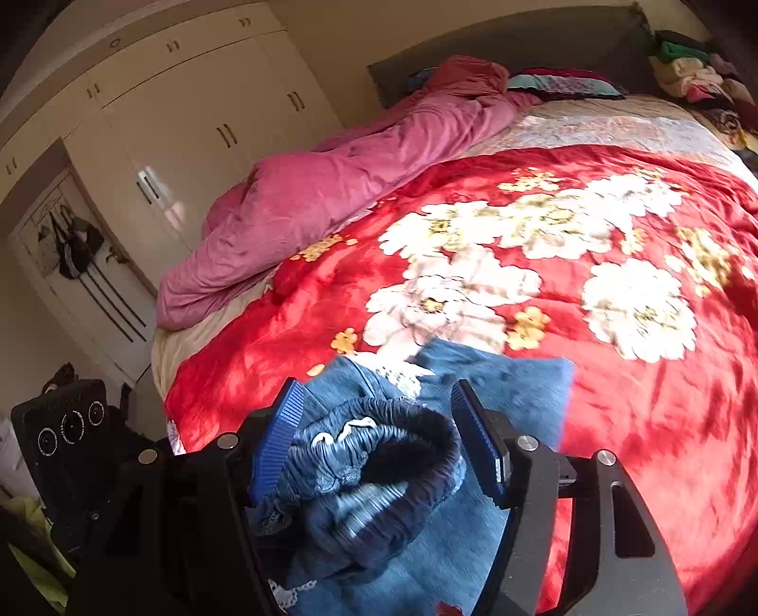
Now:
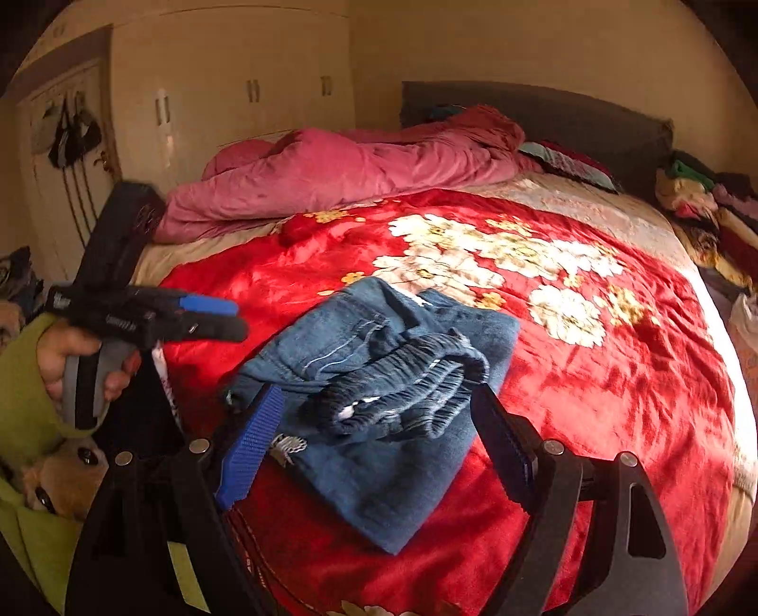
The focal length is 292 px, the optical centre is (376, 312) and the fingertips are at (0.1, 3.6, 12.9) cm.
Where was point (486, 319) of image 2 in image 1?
[515, 379]
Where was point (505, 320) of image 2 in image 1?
[547, 371]
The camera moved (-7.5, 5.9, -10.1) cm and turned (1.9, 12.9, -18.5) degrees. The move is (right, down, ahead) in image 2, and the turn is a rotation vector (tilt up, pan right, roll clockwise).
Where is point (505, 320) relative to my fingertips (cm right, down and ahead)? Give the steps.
Same point in image 1: (547, 371)
Lens distortion: too large to triangulate
Depth: about 25.7 cm
Right of the camera: about 12.3 cm
Down from the camera: about 0.7 cm
Offset = (right, down, depth) - fingertips = (12.3, 0.7, 25.7) - (0.1, 3.6, 12.9) = (12.2, -2.9, 12.8) cm
Would closing now pinch that exact spot? no
